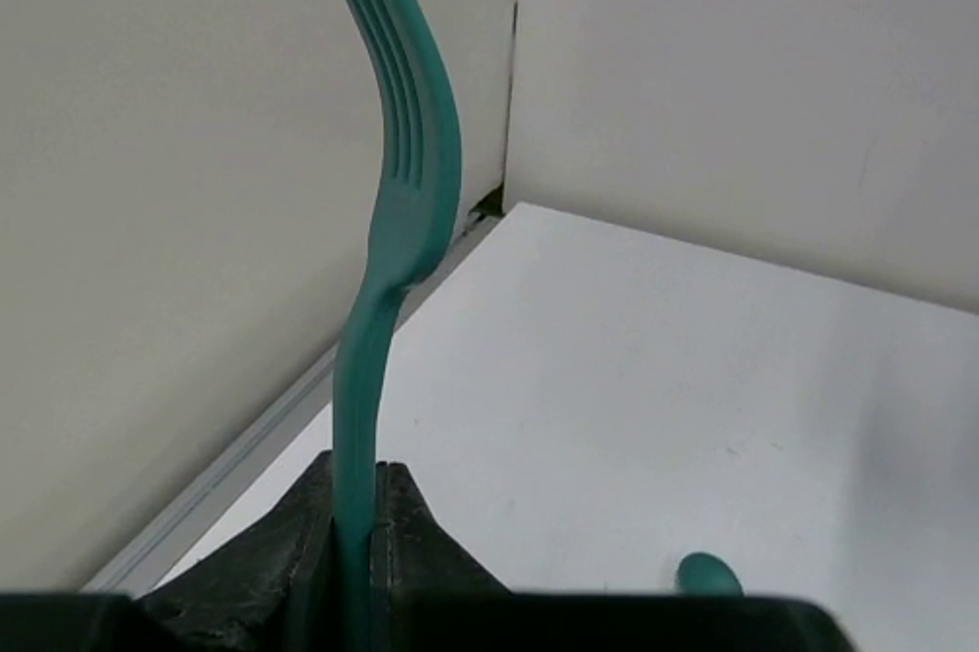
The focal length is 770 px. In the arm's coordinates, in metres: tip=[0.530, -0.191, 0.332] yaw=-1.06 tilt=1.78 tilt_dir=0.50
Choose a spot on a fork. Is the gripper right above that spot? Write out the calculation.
Fork: pixel (419, 183)
Spot straight below the gripper: below the picture
Error right in the picture ≈ 0.014 m
Error up in the picture ≈ -0.010 m, after correcting for the viewing angle (in raw pixels, the point is above the landing spot)
Picture right, in the arm's axes = (cos(yaw), sin(yaw)) = (cos(-1.06), sin(-1.06)) = (0.489, -0.872)
Picture up, in the arm's axes = (-sin(yaw), cos(yaw)) = (0.872, 0.489)
Move = error right × picture right + error up × picture up = 0.014 × (0.489, -0.872) + (-0.010) × (0.872, 0.489) = (-0.002, -0.017) m
New position = tip + move = (0.530, -0.191) + (-0.002, -0.017) = (0.528, -0.208) m
Distance to move = √((-0.002)² + (-0.017)²) = 0.017 m
Lined up (within 0.02 m)? 0.017 < 0.02, so yes
